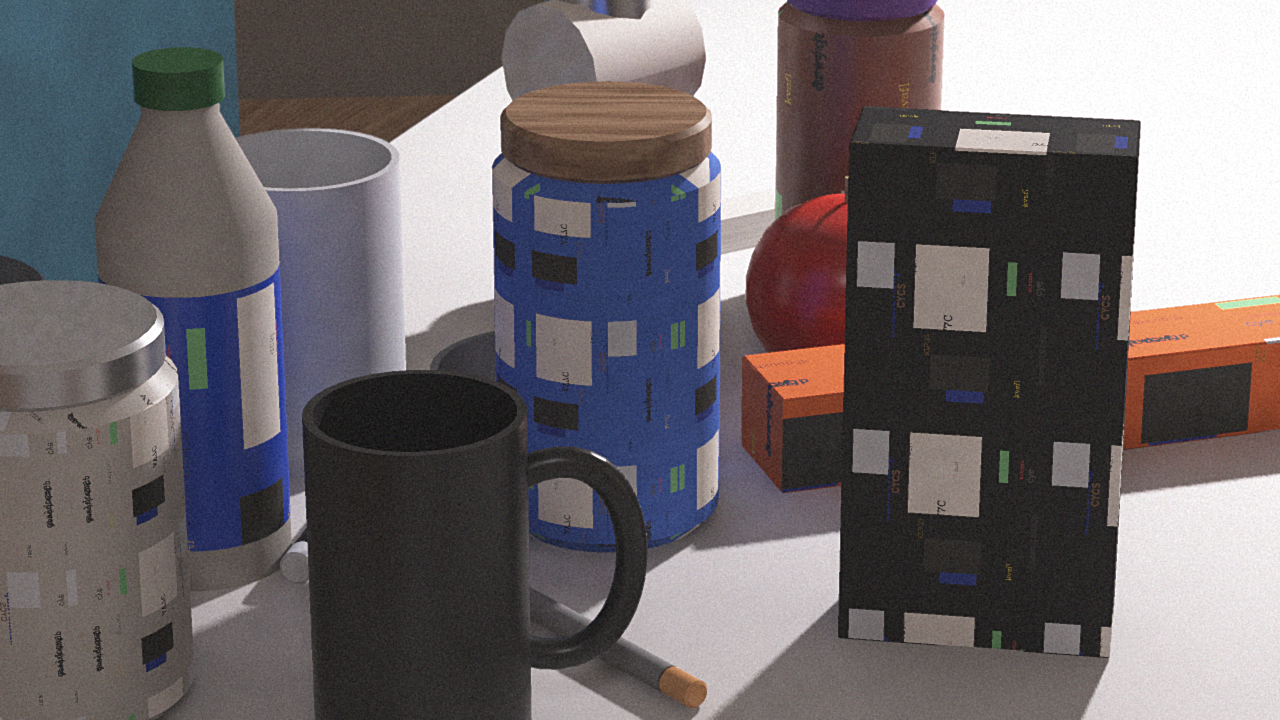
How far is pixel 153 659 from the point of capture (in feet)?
3.393

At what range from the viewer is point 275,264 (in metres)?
1.121

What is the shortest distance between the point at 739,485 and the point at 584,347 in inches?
4.56

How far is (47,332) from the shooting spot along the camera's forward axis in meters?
1.011

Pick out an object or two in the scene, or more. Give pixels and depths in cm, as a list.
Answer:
- mug [440,549]: 98.3 cm
- jar [612,298]: 112.5 cm

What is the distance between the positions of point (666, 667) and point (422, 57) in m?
3.325

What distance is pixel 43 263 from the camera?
2.002 m

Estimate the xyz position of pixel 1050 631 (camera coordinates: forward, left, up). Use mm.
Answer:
(1089, -134, -89)

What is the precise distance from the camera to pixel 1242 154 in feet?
5.188

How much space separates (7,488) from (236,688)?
11.8 centimetres

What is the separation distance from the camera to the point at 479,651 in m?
1.001

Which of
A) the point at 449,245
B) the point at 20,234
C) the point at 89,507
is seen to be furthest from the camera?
the point at 20,234

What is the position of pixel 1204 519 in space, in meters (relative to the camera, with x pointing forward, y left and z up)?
(1.192, -0.202, -0.057)

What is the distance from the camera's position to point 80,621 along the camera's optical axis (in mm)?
1014

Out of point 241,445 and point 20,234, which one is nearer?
point 241,445

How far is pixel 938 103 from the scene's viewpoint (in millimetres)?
1356

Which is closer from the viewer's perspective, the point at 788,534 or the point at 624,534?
the point at 624,534

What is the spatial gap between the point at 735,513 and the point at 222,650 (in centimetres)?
20.4
